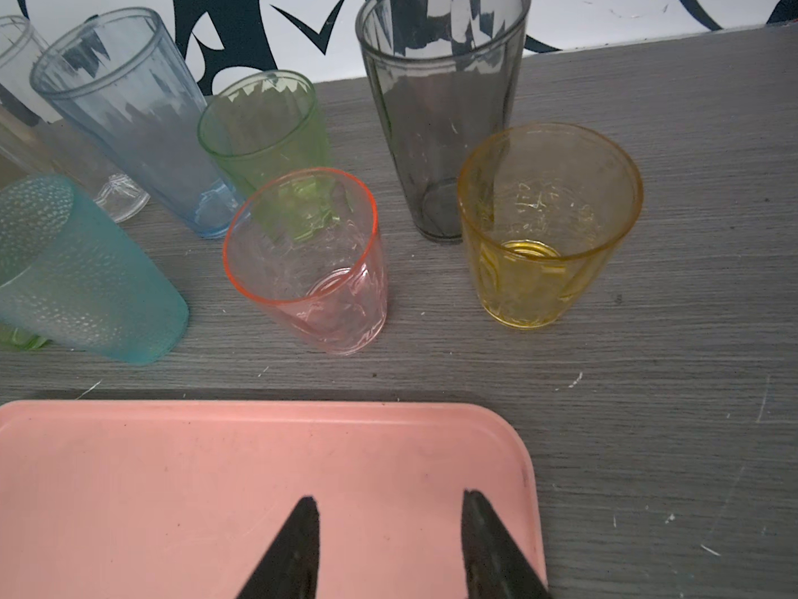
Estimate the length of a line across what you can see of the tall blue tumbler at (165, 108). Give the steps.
Real size: about 7.3 cm
Opposite edges: (116, 163), (192, 78)
Size in pixels = sqrt((192 - 116)^2 + (163 - 78)^2) = 114 px
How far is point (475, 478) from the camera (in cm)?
20.6
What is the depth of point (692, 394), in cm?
21.0
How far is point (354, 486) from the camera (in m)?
0.21
